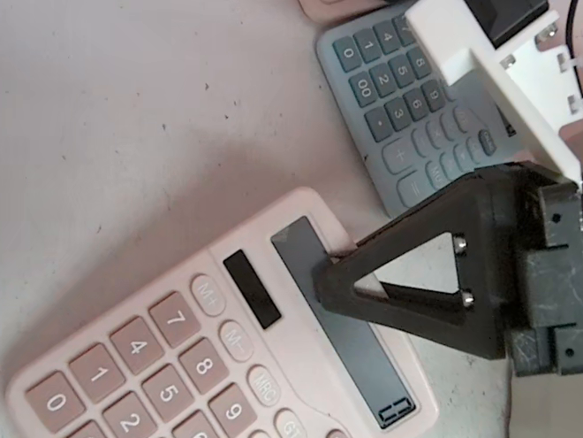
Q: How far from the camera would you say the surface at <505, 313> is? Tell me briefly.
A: Roughly 226mm.
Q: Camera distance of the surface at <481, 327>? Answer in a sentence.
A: It's 230mm away.
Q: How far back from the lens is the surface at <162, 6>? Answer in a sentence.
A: That's 313mm.
